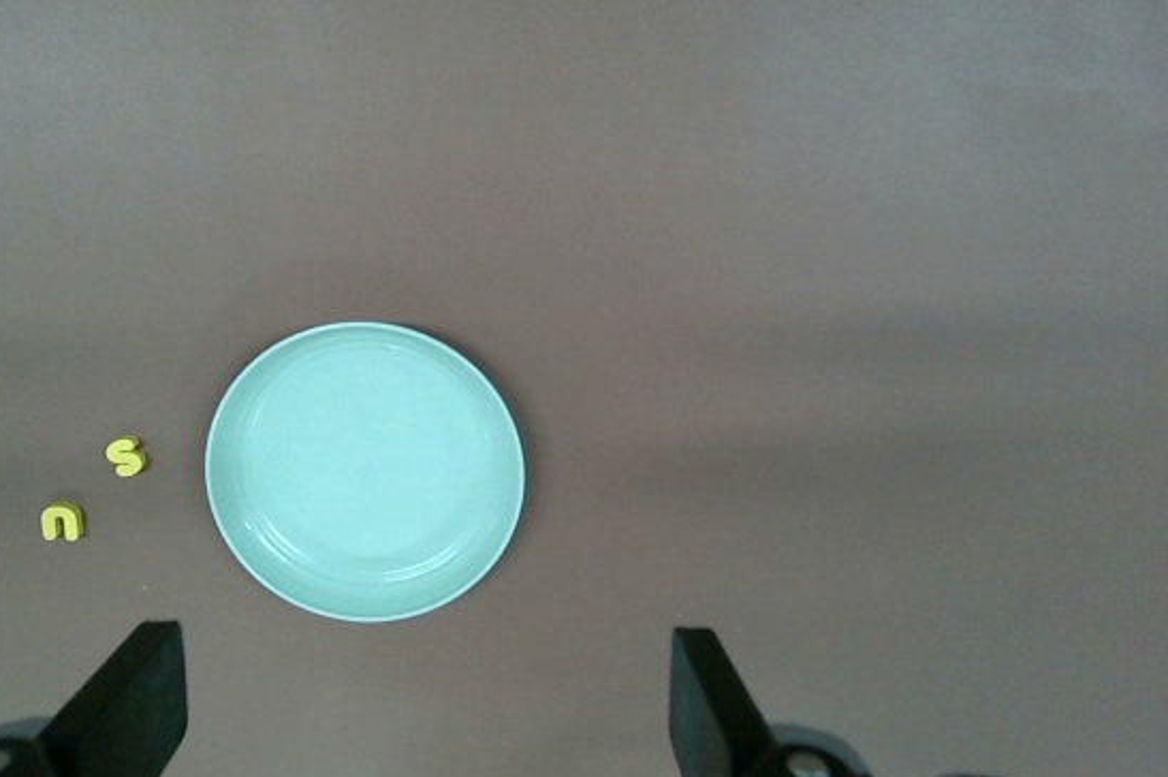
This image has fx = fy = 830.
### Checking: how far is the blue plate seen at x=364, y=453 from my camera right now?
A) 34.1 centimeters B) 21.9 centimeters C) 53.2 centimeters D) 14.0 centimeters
C)

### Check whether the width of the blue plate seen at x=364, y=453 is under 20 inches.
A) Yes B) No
A)

